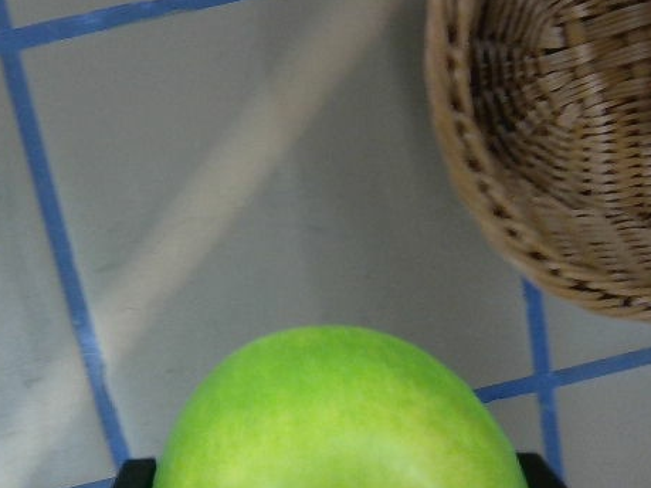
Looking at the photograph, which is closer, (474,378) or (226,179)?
(226,179)

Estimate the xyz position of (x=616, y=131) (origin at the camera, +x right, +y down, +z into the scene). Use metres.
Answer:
(0.149, -0.058, 0.350)

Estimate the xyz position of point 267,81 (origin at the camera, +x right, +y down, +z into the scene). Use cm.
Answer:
(-2.9, -8.0, 32.5)

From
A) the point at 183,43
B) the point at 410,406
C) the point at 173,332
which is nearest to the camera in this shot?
the point at 410,406

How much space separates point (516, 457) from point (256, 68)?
234 millimetres

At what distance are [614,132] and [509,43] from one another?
0.073 metres

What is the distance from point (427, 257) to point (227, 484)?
0.823 ft

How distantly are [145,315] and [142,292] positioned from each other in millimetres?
12

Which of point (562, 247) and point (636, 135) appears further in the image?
point (636, 135)

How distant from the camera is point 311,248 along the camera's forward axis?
0.345m

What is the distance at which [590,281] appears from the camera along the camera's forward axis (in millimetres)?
287

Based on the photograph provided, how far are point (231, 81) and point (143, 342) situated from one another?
5.61 inches

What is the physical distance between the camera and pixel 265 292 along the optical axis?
1.137ft

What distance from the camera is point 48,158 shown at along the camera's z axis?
1.040 ft

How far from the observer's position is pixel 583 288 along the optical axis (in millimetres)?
291

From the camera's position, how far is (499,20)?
330 millimetres

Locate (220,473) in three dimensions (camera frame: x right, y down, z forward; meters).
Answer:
(-0.019, 0.042, 0.119)

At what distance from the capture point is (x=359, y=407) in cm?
12.2

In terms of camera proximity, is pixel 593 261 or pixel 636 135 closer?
pixel 593 261

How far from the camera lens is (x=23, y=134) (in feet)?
1.027

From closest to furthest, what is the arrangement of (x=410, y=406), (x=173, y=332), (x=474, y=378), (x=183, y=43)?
(x=410, y=406) < (x=183, y=43) < (x=173, y=332) < (x=474, y=378)

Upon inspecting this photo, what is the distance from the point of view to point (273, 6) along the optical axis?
0.319 metres

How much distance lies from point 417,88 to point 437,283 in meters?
0.103
